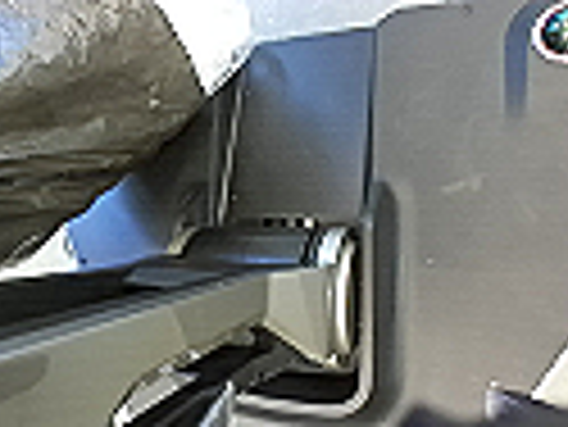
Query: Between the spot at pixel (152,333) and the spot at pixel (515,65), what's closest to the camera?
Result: spot at pixel (152,333)
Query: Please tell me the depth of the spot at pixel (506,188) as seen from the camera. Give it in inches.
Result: 14.5
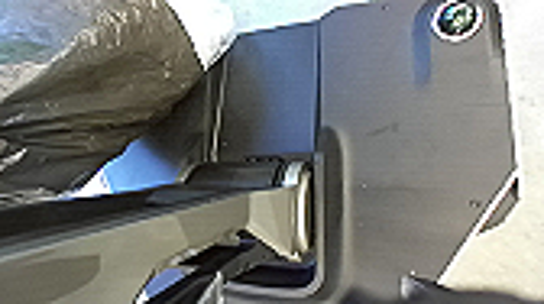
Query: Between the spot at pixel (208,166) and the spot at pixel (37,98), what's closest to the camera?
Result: spot at pixel (37,98)
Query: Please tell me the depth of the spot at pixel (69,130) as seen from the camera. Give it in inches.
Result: 13.3
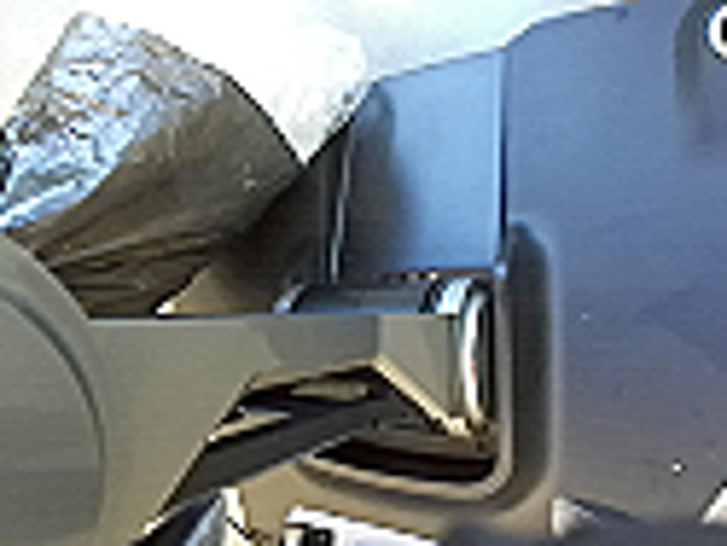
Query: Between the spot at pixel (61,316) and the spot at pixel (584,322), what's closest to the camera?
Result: spot at pixel (61,316)
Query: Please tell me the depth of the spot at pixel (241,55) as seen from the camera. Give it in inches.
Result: 16.9
